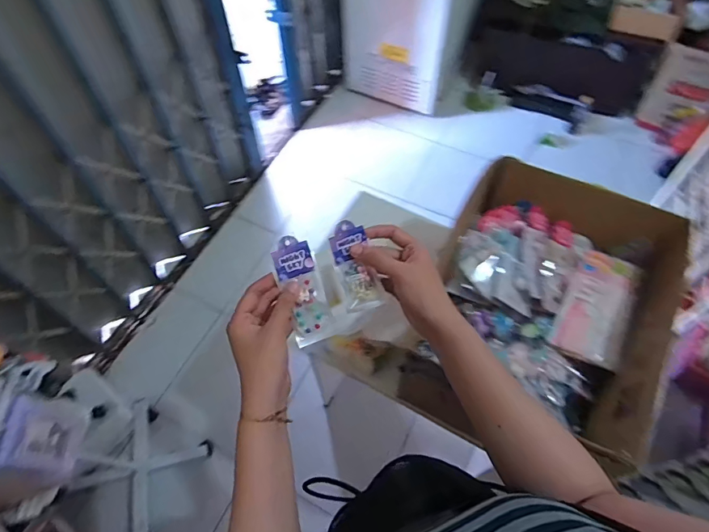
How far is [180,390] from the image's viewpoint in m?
1.483

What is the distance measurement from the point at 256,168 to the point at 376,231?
159.3 cm

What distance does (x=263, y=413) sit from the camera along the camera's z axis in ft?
1.397

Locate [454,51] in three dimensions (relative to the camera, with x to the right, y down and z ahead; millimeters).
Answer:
(472, -1009, 2125)

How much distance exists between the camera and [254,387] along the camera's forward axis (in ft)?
1.424

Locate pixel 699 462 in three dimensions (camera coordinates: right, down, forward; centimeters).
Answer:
(44.4, 25.2, 58.1)

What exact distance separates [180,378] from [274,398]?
1.197m

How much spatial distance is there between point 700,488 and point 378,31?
1.898m

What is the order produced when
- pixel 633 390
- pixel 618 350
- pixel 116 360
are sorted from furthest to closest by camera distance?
pixel 116 360
pixel 618 350
pixel 633 390

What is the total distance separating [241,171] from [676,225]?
5.227ft

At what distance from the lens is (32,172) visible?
3.520 feet

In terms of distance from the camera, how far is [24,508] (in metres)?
1.102

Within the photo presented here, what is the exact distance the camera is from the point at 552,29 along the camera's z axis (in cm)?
194.3

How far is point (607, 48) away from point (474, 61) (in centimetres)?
56.4

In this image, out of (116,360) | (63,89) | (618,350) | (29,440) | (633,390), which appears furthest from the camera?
(116,360)

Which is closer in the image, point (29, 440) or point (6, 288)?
point (29, 440)

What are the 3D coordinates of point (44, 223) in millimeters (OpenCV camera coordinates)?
(-786, -107, 1145)

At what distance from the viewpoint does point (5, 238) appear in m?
1.079

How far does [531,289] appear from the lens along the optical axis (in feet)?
2.466

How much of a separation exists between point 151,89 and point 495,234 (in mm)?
1096

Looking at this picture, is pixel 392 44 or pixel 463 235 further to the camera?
pixel 392 44

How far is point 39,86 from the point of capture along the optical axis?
1.022 metres

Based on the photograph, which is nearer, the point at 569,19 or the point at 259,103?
the point at 569,19
